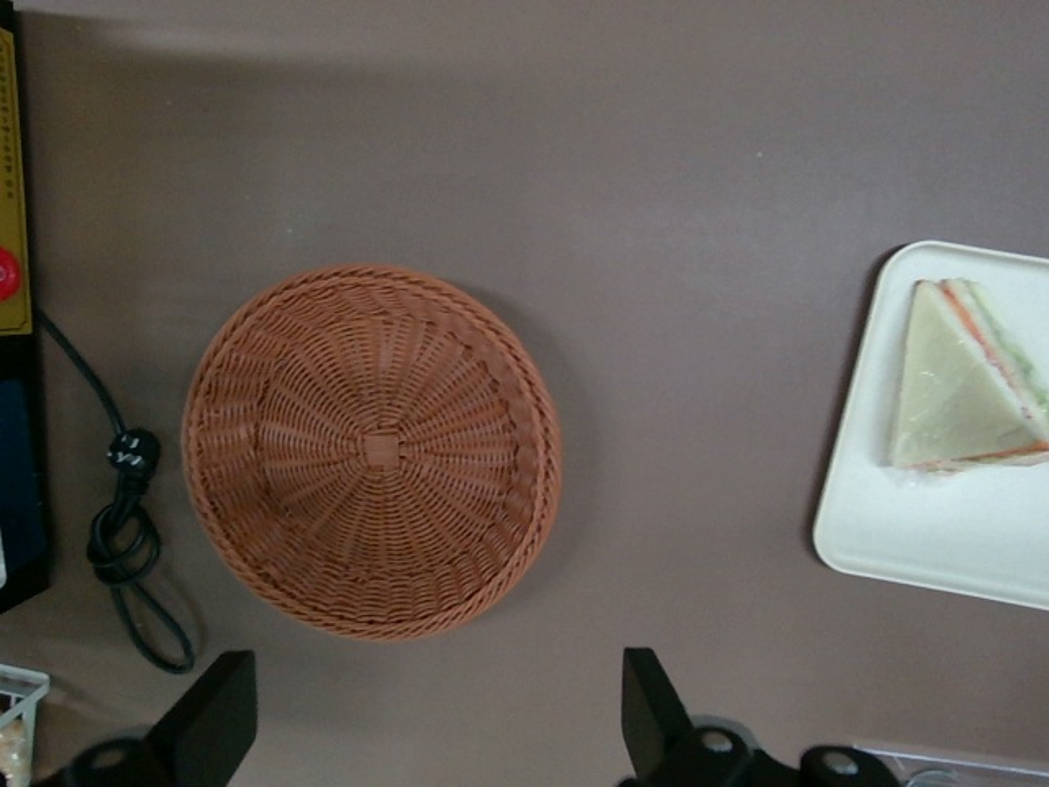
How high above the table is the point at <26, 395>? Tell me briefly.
It's 2.0 cm up.
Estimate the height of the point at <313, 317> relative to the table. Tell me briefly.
It's 2.4 cm up.
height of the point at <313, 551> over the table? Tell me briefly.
It's 1.7 cm up.
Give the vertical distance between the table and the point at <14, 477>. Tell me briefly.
Its height is 5.0 cm.
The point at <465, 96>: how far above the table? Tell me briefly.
Its height is 0.0 cm.
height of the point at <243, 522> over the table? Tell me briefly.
It's 3.9 cm up.
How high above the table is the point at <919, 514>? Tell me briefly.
It's 0.0 cm up.
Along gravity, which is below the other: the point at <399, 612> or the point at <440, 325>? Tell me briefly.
It's the point at <440, 325>.
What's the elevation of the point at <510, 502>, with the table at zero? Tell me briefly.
Its height is 2.5 cm.
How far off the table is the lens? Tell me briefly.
The camera is at 51.5 cm.
